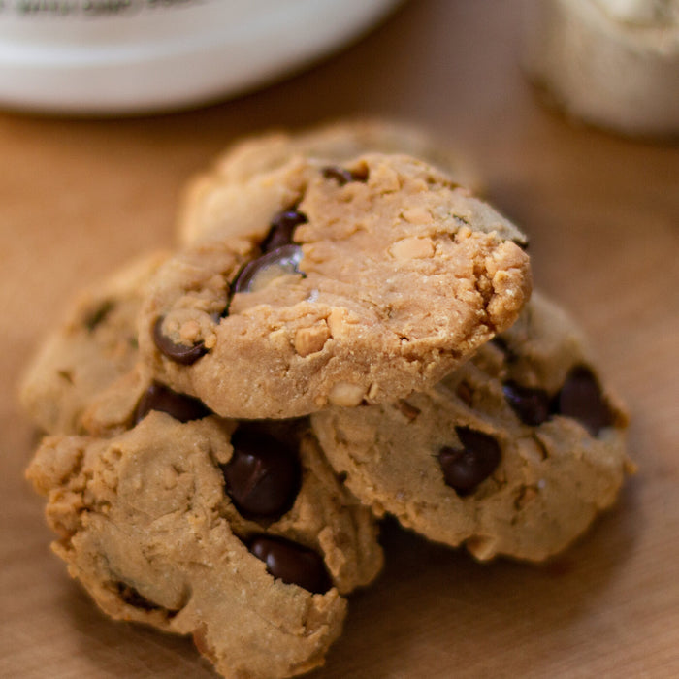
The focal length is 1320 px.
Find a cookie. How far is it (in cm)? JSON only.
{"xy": [334, 291], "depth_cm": 18.2}
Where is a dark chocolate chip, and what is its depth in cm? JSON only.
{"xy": [261, 474], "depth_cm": 18.6}
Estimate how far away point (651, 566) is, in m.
0.21
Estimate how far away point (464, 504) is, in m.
0.19
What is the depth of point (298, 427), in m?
0.19
